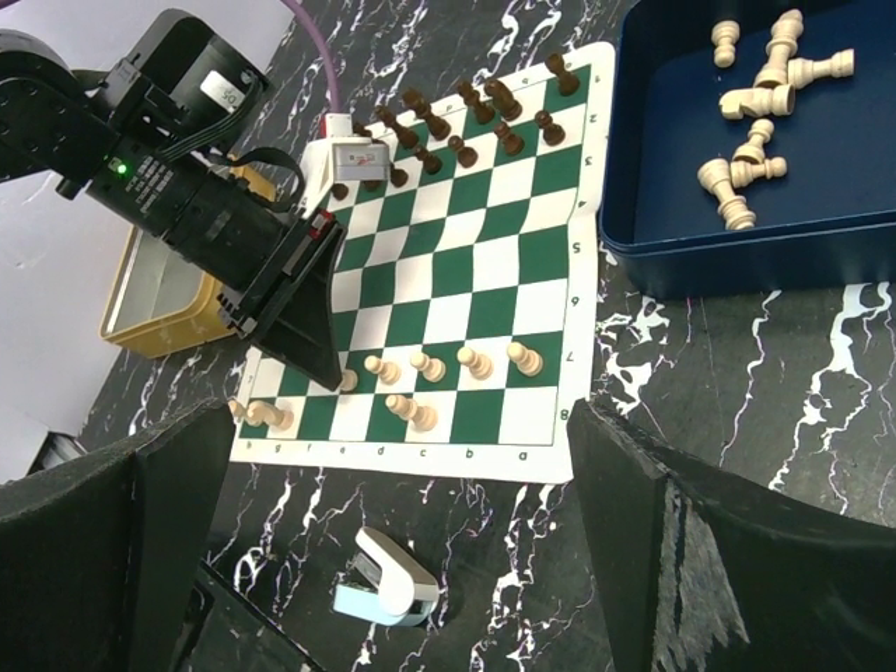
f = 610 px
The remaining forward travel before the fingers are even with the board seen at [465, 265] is 25 cm.
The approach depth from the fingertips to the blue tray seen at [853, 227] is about 12 cm.
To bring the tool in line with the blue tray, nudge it right.
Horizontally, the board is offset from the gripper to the right.
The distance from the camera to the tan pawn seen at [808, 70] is 34 cm.
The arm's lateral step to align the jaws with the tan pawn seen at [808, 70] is 23 cm right.
